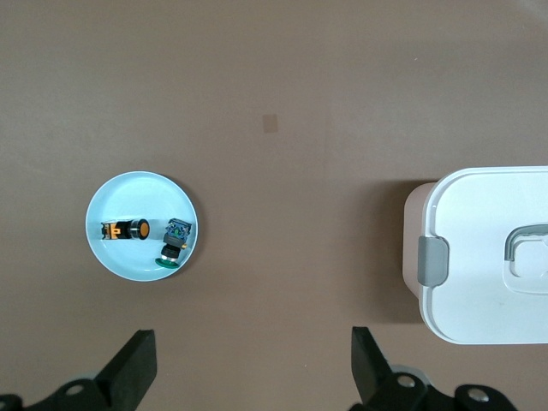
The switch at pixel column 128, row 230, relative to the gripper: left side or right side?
left
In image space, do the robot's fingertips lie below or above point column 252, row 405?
above
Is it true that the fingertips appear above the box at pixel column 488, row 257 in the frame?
no
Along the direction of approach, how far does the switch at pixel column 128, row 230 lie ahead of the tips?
roughly 0.368m
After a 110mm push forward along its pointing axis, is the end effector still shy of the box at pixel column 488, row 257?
yes
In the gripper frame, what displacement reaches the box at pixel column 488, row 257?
0.285m right, 0.023m down, 0.263m forward
